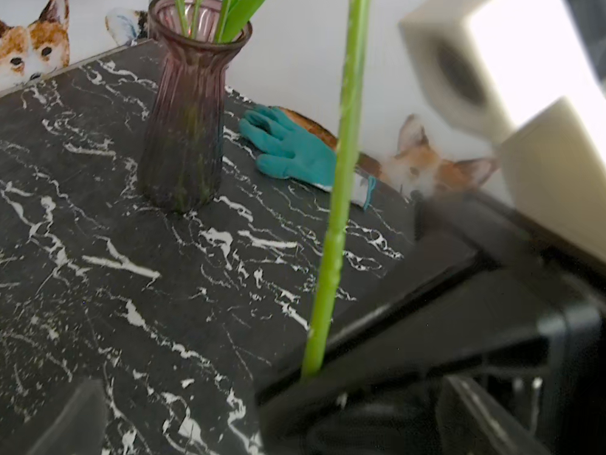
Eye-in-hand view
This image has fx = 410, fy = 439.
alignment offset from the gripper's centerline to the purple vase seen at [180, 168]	10.7 centimeters left and 12.0 centimeters down.
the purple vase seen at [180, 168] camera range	46.0 centimeters.
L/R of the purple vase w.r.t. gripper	Left.
